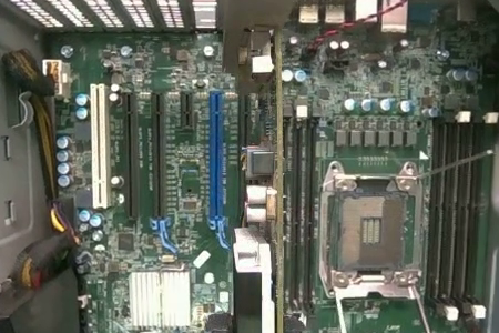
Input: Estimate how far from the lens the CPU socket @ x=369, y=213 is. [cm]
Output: approximately 32.4 cm
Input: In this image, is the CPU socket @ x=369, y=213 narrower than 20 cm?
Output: yes
